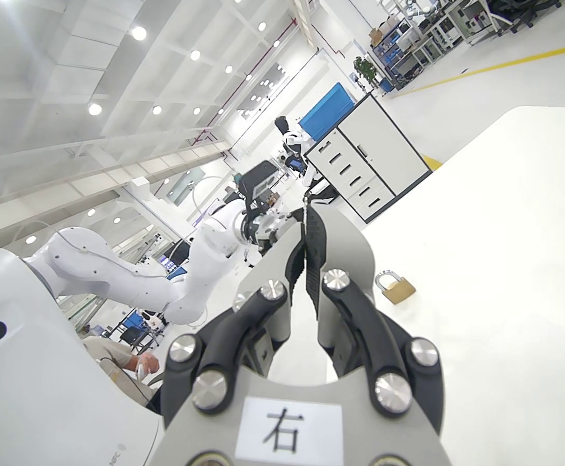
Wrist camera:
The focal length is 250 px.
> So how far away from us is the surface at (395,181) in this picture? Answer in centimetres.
203.9 cm
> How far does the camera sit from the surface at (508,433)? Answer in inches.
7.5 in
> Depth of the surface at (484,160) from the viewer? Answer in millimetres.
460 mm
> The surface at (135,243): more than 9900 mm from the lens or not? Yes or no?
no
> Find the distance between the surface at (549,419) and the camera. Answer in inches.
6.8 in
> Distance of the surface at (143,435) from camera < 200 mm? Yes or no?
no
